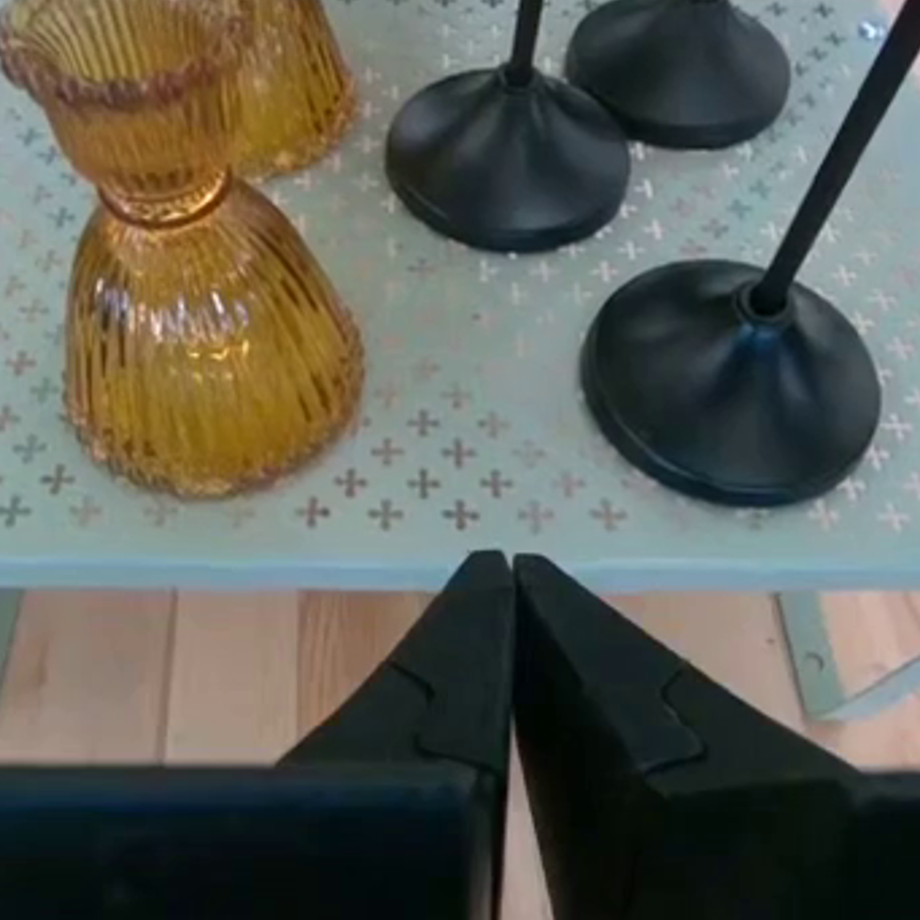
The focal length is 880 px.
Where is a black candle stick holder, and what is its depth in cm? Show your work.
Position in the image: (508, 155)
Edges: (387, 162), (572, 87)
Size in pixels = √((572 - 387)² + (162 - 87)²) = 200 px
Physical size ≈ 5.3 cm
Distance from the camera = focal length · physical size / size in pixels = 880 · 5.3 / 200 = 23.3 cm
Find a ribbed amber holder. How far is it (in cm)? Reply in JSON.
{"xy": [214, 338], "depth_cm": 17.0}
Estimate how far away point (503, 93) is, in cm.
22.5
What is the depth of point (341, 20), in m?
0.277
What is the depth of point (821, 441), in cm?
18.7
